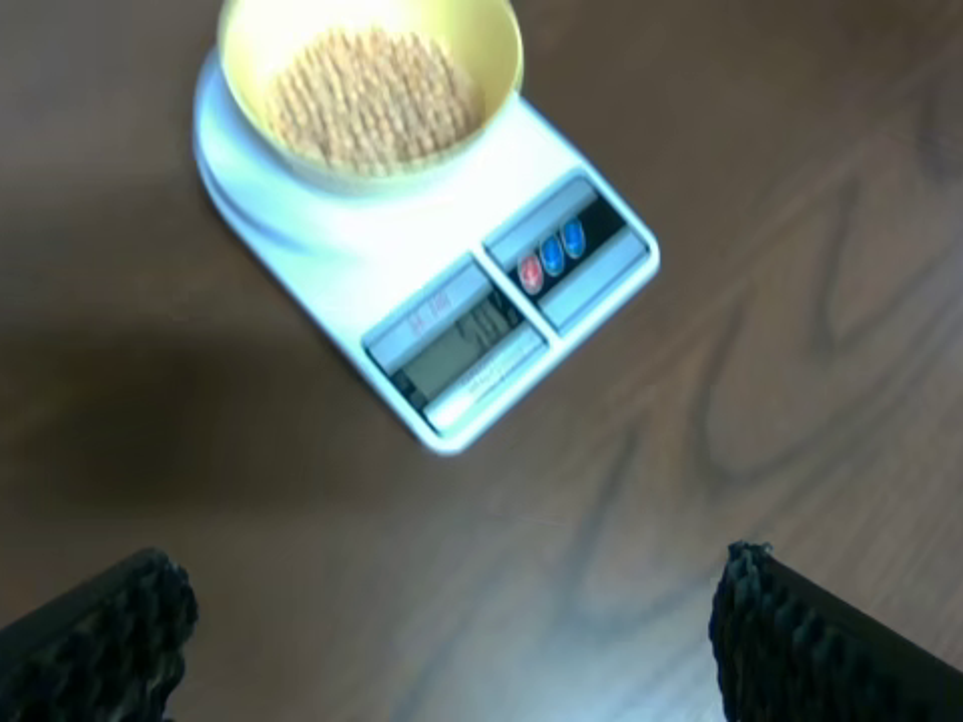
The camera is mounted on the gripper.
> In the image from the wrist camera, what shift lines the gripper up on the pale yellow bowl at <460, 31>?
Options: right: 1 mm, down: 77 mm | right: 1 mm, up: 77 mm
right: 1 mm, up: 77 mm
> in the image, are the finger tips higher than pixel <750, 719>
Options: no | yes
yes
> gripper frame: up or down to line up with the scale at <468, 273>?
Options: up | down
down
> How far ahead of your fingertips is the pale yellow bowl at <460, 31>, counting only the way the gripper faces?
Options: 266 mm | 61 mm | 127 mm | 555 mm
266 mm
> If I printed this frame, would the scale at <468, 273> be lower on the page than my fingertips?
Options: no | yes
no
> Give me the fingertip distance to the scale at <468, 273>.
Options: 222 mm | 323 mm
222 mm
